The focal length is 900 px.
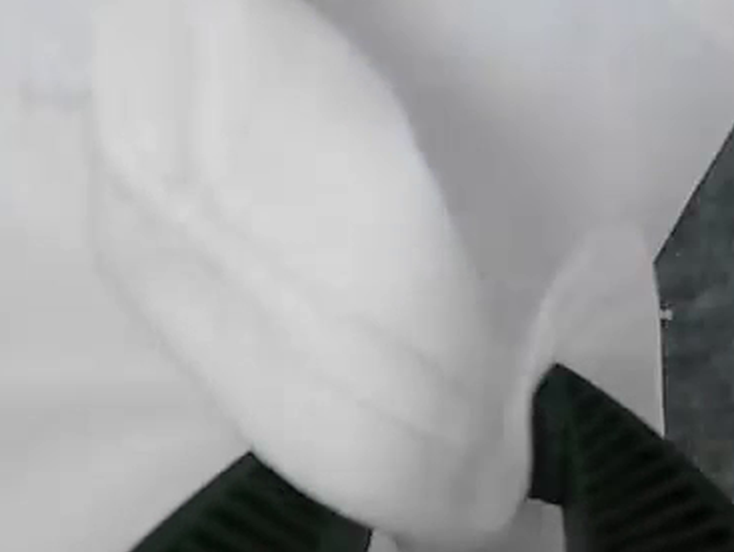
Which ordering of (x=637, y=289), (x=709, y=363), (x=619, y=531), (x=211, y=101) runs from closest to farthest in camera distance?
(x=619, y=531) → (x=211, y=101) → (x=637, y=289) → (x=709, y=363)

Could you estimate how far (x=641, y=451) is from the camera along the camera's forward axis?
0.109 metres

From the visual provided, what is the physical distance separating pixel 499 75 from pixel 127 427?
89 millimetres

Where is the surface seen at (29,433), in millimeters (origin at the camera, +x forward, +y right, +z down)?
(160, -55, 26)

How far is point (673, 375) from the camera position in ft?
0.619

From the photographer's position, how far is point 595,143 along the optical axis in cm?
16.5

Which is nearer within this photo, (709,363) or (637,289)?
(637,289)

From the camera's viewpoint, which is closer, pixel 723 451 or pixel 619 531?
pixel 619 531

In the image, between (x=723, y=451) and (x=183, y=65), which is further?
(x=723, y=451)

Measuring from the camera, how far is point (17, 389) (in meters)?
0.158

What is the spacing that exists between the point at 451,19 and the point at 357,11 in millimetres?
17

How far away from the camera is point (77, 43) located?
5.82 inches

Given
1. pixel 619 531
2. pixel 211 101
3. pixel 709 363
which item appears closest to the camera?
pixel 619 531

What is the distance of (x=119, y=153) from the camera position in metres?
0.148

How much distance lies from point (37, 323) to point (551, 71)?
9.8 centimetres

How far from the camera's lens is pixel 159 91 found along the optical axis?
5.78 inches

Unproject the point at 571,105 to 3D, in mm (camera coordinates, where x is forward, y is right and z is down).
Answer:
(163, 38, -32)

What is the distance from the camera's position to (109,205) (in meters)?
0.151

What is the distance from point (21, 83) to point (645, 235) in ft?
0.365

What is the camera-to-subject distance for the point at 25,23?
0.484 feet

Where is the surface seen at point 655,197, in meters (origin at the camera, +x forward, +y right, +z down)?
(0.169, 0.056, -0.015)
